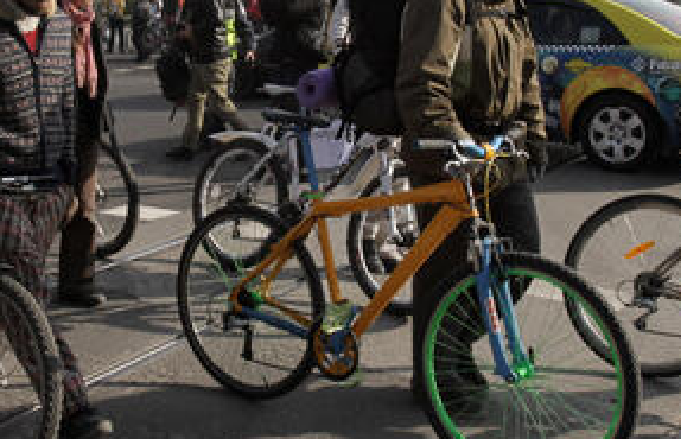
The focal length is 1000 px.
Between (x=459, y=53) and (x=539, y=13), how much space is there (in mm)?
5799

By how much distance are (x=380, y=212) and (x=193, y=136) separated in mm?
4884

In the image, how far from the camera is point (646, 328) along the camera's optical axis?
4291 mm

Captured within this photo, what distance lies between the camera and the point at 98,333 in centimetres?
491

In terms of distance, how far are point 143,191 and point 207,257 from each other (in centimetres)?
472

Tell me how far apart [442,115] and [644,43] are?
5.81 metres

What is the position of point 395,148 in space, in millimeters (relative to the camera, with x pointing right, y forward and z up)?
(273, 5010, 360)

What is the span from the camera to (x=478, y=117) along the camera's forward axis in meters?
3.65

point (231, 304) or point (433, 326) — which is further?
point (231, 304)

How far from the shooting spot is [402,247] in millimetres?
5241

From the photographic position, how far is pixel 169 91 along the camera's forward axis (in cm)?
854

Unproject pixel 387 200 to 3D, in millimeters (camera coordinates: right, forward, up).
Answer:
(165, 3482, 68)

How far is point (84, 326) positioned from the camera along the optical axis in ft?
16.5

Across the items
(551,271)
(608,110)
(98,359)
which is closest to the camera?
(551,271)

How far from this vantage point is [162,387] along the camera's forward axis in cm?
423

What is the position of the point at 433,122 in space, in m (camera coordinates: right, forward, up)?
(0.31, 3.33, 0.33)

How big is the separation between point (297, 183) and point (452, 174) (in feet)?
7.82

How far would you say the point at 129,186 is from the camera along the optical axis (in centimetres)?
622

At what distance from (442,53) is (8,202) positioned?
5.31 ft

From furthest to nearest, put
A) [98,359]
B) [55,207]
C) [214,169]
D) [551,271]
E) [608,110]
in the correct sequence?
[608,110], [214,169], [98,359], [55,207], [551,271]

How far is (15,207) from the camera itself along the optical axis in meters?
3.55

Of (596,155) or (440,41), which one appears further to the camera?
(596,155)

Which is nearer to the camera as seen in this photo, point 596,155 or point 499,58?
point 499,58
